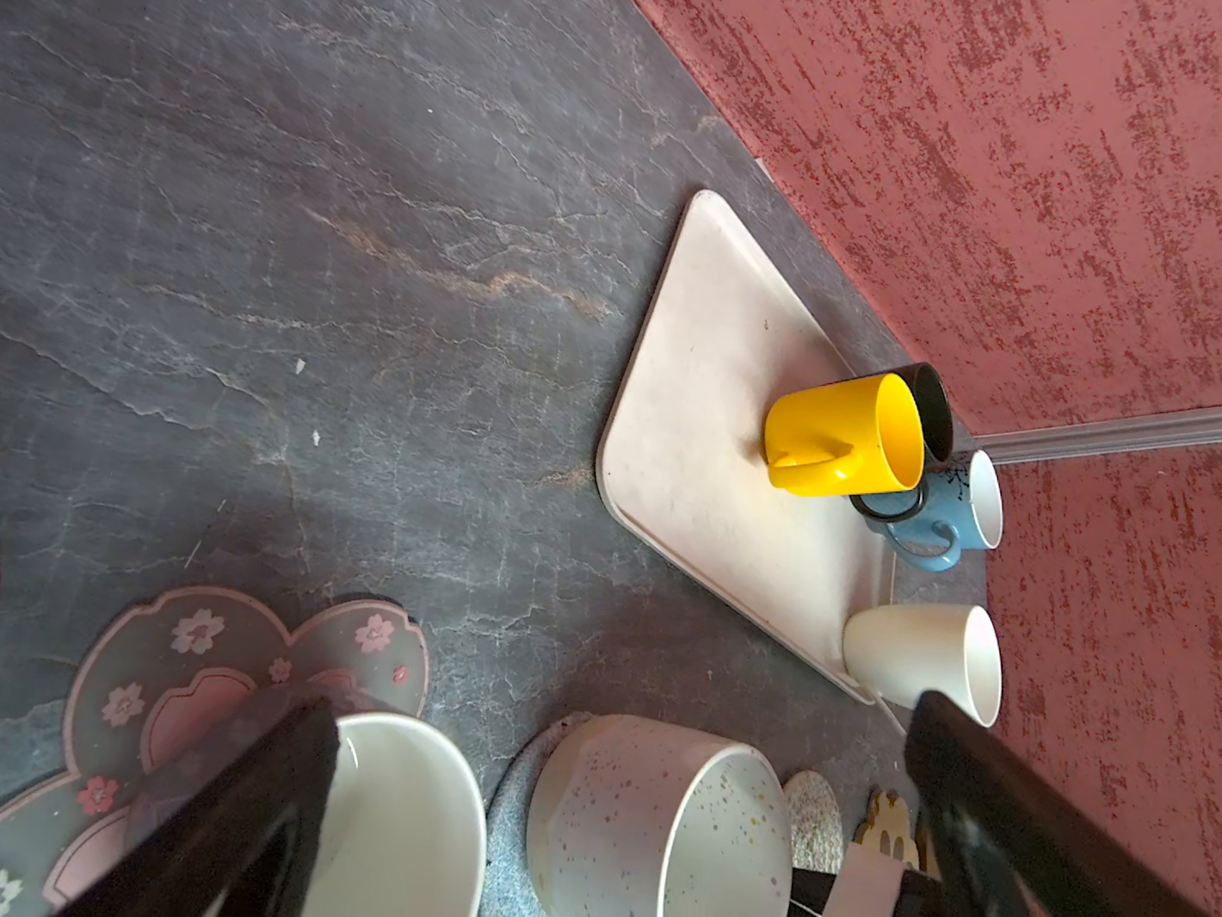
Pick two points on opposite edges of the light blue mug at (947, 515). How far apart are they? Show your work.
Physical size ≈ 10.9 cm
Edge pixels: (887, 537), (1000, 496)
Size in pixels = √((1000 - 887)² + (537 - 496)²) = 120 px
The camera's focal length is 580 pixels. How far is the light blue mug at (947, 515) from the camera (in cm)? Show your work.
Distance from the camera = focal length · physical size / size in pixels = 580 · 10.9 / 120 = 52.7 cm
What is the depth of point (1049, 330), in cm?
69.2
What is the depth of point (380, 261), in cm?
28.0
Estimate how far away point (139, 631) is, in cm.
19.6
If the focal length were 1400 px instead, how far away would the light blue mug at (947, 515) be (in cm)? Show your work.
Distance from the camera = focal length · physical size / size in pixels = 1400 · 10.9 / 120 = 127.2 cm
